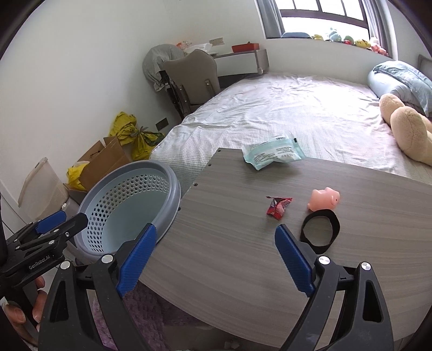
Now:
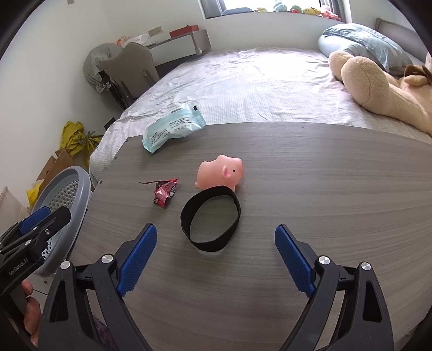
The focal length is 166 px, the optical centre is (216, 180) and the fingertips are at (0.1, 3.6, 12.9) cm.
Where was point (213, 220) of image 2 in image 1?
[316, 232]
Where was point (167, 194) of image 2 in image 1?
[283, 209]
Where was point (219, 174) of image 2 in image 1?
[328, 201]
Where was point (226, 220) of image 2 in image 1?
[325, 234]
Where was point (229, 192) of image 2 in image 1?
[332, 214]
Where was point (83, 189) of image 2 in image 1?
[175, 187]
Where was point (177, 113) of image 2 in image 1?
[282, 141]
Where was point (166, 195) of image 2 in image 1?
[283, 210]
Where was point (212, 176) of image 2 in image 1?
[322, 201]
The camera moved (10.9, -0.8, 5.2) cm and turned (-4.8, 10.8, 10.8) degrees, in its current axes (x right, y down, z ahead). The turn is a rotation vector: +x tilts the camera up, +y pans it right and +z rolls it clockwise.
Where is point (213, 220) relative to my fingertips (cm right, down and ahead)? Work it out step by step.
Match in image 1: (316, 232)
Lens distortion: too large to triangulate
Depth ~ 15.8 cm
Right of the camera = (x - centre x) * depth / focal length = (213 - 216) * 15.8 / 166 = -0.3 cm
Down from the camera = (y - centre y) * depth / focal length = (220 - 180) * 15.8 / 166 = 3.8 cm
From the fingertips = (right, down, depth) - fingertips = (-0.3, 3.8, 15.8) - (0.1, 3.6, 12.9) = (-0.4, 0.2, 2.9) cm
Is that point where the fingertips would close? no
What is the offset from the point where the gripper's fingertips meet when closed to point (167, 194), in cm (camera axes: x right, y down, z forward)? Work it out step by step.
Match in image 1: (283, 209)
Lens distortion: too large to triangulate
Depth ~ 17.7 cm
Right of the camera ~ -5.4 cm
Down from the camera ~ 1.5 cm
From the fingertips = (right, down, depth) - fingertips = (-5.4, 1.5, 17.7) - (0.1, 3.6, 12.9) = (-5.5, -2.1, 4.8) cm
Is that point where the fingertips would close? no
